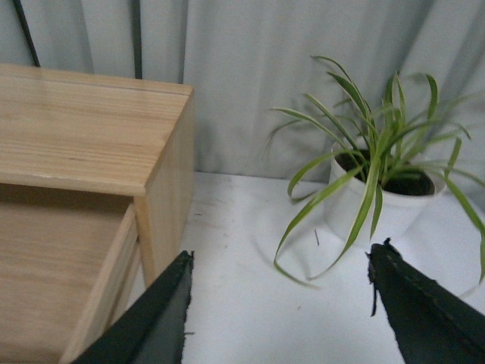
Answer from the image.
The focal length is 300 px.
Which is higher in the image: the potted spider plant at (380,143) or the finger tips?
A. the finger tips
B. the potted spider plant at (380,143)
B.
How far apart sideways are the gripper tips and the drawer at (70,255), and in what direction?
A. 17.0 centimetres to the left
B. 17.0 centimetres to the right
A.
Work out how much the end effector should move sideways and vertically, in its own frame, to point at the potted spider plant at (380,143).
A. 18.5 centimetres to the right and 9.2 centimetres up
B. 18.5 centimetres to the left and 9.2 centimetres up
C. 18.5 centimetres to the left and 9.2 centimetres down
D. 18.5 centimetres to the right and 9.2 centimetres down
D.
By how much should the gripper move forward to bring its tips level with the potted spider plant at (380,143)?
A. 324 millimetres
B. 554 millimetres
A.
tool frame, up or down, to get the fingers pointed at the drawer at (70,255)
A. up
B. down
B.
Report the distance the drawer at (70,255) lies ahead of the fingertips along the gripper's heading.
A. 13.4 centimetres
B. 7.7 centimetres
A.
